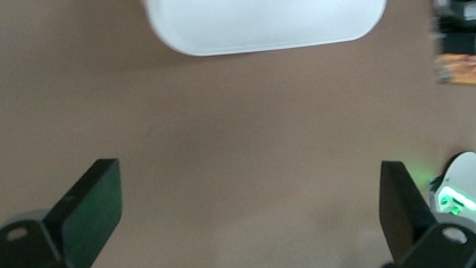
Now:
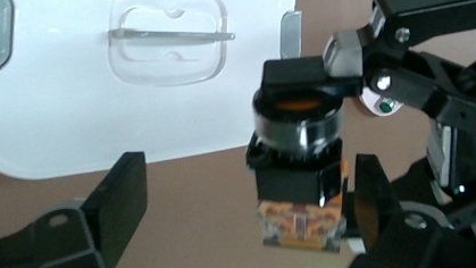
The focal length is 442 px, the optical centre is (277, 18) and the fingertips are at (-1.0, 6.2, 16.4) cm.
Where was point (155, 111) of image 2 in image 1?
[279, 9]
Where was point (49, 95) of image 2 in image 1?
out of view
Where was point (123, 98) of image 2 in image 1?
out of view
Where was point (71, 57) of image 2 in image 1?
out of view
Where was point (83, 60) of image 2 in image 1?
out of view
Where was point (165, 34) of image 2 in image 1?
out of view
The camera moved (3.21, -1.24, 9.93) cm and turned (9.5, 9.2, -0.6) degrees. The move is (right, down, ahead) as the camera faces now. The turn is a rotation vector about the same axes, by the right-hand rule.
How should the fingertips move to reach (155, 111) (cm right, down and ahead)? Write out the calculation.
In image 1: (279, 9)
Lens distortion: small
Without the rotation = (279, 9) rotated by (-9.5, -9.2, 0.6) degrees = (207, 83)
Parallax in x = 207 - 155 = 52 px
Pixels from centre = 207 - 277 = -70 px
Depth = (focal length * move right - pixels from centre * move ahead) / parallax = (442 * 3.21 - (-70) * 9.93) / 52 = (1418.82 - (-695.1)) / 52 = 2113.92 / 52 = 40.7 cm
Right of the camera = (x - centre x) * depth / focal length = (155 - 277) * 40.7 / 442 = -11.2 cm
Down from the camera = (y - centre y) * depth / focal length = (111 - 18) * 40.7 / 442 = 8.6 cm
From the fingertips = (right, down, depth) - fingertips = (-11.2, 8.6, 40.7) - (-1.0, 6.2, 16.4) = (-10.2, 2.4, 24.3) cm
Would closing now pinch that exact spot? no
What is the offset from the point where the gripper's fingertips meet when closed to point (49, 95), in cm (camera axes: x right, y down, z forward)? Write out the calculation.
In image 1: out of view, so can't triangulate
Depth by eye: about 35.0 cm
Right of the camera: about -18.2 cm
Down from the camera: about 6.2 cm
From the fingertips = (right, down, depth) - fingertips = (-18.2, 6.2, 35.0) - (-1.0, 6.2, 16.4) = (-17.2, 0.0, 18.6) cm
Would closing now pinch that exact spot? no
